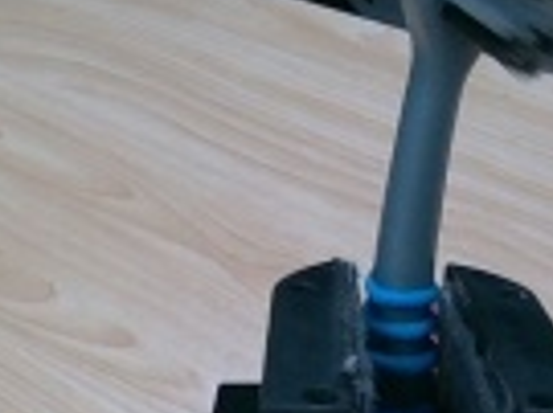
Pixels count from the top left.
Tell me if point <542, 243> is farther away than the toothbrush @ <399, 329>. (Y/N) Y
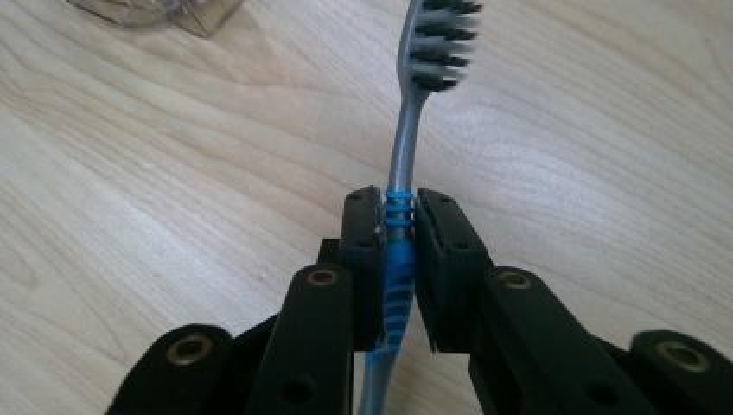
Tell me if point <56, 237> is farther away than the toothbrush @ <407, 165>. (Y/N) Y
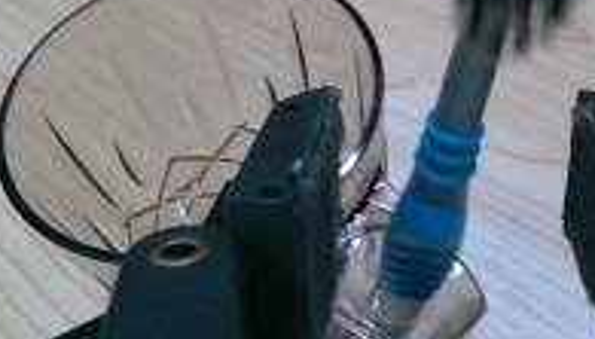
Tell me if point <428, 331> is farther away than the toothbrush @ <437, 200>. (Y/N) Y
